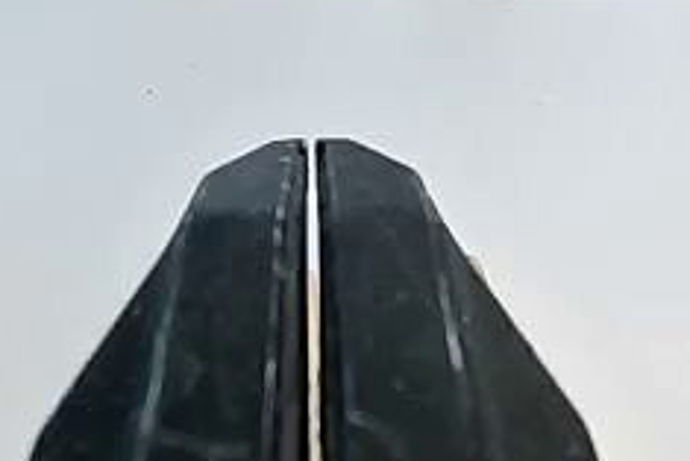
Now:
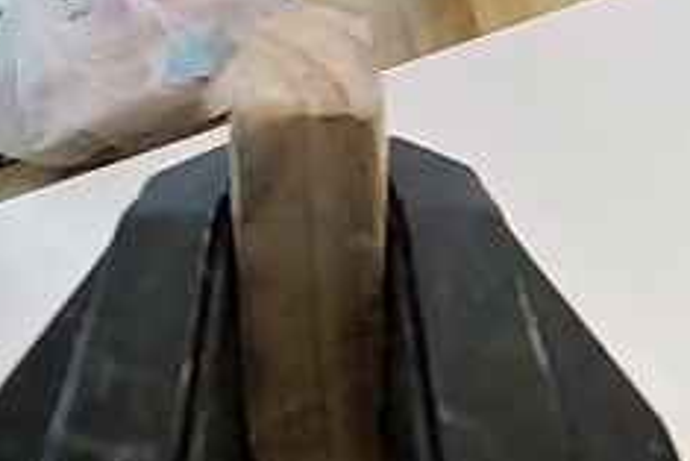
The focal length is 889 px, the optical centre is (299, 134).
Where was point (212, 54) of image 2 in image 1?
out of view
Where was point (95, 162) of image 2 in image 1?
out of view
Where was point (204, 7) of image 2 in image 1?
out of view
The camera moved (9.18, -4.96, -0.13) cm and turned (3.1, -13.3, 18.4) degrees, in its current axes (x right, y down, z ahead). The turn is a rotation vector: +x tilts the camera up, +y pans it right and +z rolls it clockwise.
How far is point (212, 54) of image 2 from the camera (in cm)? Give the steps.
Same point in image 1: out of view, so can't triangulate
Depth by eye ~ 45.9 cm
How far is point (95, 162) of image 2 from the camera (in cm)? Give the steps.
Same point in image 1: out of view, so can't triangulate
Depth by eye ~ 48.0 cm
